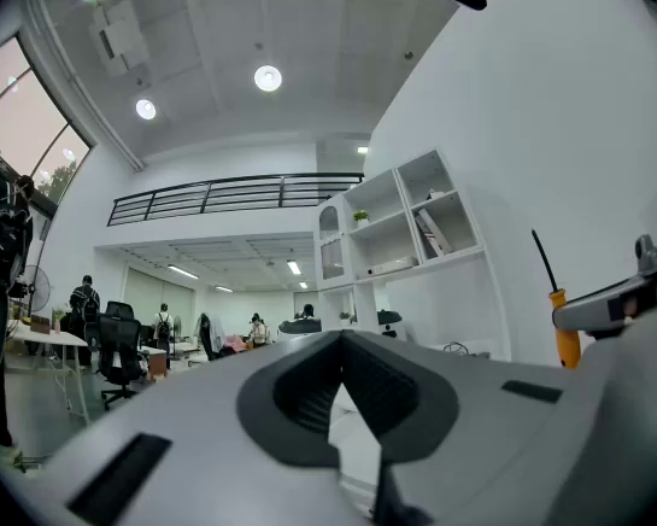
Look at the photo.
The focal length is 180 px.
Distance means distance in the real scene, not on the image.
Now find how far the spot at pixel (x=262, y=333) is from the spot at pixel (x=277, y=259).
2.08 metres.

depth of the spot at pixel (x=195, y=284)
5.53 metres.

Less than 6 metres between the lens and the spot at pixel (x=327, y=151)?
Yes.

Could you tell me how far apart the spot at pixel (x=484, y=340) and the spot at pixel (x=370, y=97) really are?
5.25 metres.

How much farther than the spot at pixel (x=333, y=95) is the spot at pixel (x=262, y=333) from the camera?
1.30 metres.

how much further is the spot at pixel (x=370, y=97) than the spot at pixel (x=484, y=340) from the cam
2.61 metres.

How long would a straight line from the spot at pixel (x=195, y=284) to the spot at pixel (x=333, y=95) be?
7.03 metres.

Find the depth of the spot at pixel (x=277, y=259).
4.29 metres.

